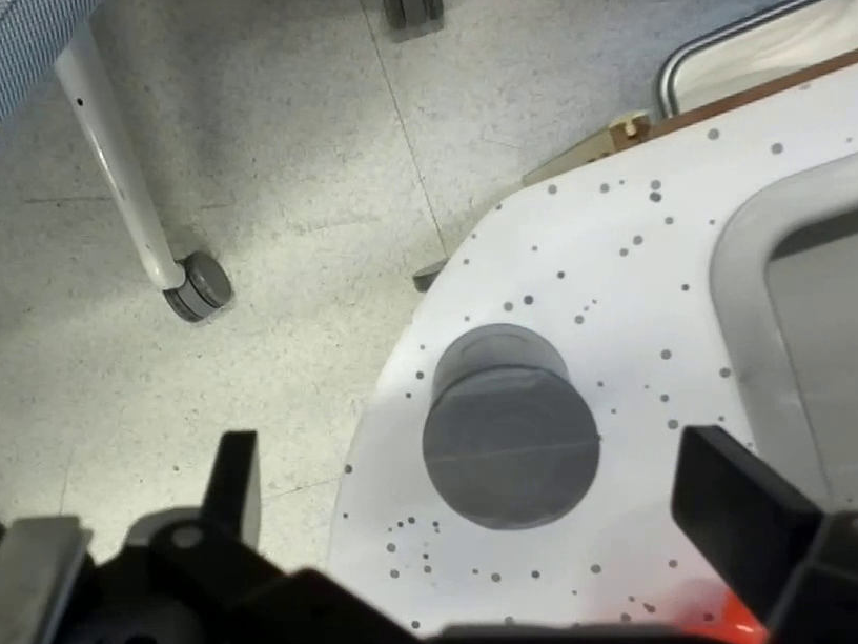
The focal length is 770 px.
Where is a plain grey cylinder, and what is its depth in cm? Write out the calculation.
Pixel: (512, 433)
Edge pixels: (426, 468), (577, 393)
Size in pixels = sqrt((577 - 426)**2 + (468 - 393)**2) = 169 px
Real size ~ 4.1 cm
Depth = focal length * real size / size in pixels = 770 * 4.1 / 169 = 18.7 cm
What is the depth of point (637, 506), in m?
0.247
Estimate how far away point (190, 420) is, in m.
0.894
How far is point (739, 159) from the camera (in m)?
0.221
